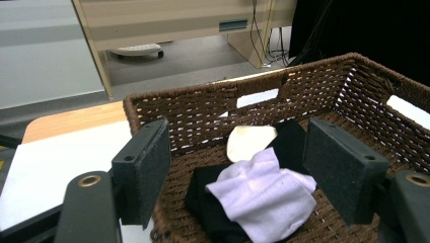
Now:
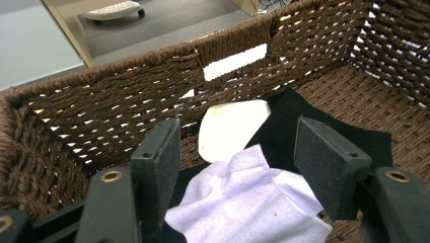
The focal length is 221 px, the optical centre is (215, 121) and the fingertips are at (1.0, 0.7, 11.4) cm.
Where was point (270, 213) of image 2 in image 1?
[279, 182]
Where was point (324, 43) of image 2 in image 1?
[316, 93]
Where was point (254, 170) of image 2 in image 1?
[268, 162]
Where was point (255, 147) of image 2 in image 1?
[269, 149]
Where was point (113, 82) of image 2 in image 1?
[184, 99]
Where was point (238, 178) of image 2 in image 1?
[258, 167]
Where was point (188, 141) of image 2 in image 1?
[217, 149]
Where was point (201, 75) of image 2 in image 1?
[235, 103]
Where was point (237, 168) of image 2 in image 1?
[258, 160]
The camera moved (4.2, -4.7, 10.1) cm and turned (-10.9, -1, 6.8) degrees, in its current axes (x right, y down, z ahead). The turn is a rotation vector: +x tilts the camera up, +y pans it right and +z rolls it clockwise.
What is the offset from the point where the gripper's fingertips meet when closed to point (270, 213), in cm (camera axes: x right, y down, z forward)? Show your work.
Match in image 1: (279, 182)
Lens distortion: small
With the camera's turn undone = (279, 182) rotated by (10.9, 1, -6.8) degrees = (285, 131)
Shift in y = 131 − 213 = -82 px
Pixels from centre = 131 − 121 = 10 px
Depth = (focal length × move down − pixels from centre × move ahead) / shift = (221 × (-4.7) − 10 × 10.1) / (-82) = (-1038.7 − 101) / (-82) = -1139.7 / (-82) = 13.9 cm
Right of the camera = (x − centre x) × depth / focal length = (270 − 215) × 13.9 / 221 = 3.5 cm
Down from the camera = (y − centre y) × depth / focal length = (213 − 121) × 13.9 / 221 = 5.8 cm
Offset = (right, down, depth) − fingertips = (3.5, 5.8, 13.9) − (1.0, 0.7, 11.4) = (2.5, 5.1, 2.5) cm
Between the fingers? no
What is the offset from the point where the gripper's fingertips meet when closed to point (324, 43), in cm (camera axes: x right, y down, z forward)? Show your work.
Match in image 1: (316, 93)
Lens distortion: small
With the camera's turn undone = (316, 93) rotated by (10.9, 1, -6.8) degrees = (319, 35)
Shift in y = 35 − 43 = -8 px, too small to triangulate
Estimated depth ≈ 27.0 cm
Right of the camera ≈ 13.4 cm
Down from the camera ≈ -9.7 cm
Offset = (right, down, depth) − fingertips = (13.4, -9.7, 27.0) − (1.0, 0.7, 11.4) = (12.4, -10.4, 15.6) cm
Between the fingers? no
